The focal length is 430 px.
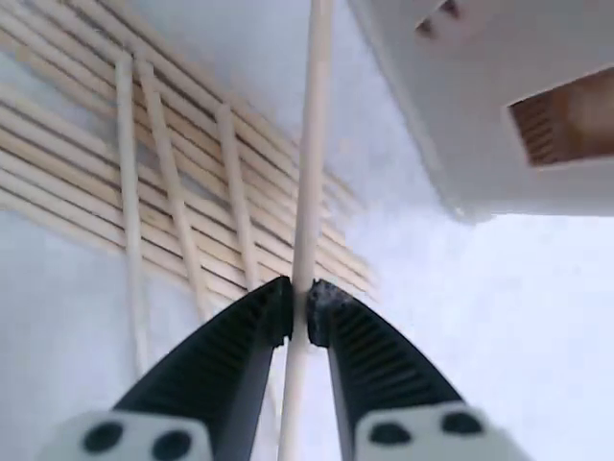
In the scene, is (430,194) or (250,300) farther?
(430,194)

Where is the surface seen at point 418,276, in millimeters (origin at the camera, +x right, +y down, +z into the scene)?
(48, 21, 202)

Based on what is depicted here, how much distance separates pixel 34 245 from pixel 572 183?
187 mm

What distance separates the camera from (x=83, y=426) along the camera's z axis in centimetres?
7.4

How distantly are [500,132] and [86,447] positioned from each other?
15.2cm

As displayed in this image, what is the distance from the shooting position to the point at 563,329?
0.226 metres

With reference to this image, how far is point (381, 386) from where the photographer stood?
0.289 ft

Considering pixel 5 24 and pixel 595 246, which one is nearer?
pixel 5 24

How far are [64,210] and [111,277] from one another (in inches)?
1.14

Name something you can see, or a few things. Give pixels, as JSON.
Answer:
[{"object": "single chopstick", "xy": [311, 145]}]

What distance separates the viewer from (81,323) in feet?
0.534

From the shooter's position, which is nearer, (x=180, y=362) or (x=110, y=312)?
(x=180, y=362)

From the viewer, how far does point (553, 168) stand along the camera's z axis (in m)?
0.146

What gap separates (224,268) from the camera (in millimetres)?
170

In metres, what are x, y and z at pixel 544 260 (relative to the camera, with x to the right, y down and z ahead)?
(0.116, 0.015, 0.221)

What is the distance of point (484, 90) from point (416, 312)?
10.2 cm

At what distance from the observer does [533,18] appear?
4.70 inches

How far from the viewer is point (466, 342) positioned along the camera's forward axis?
0.211 meters
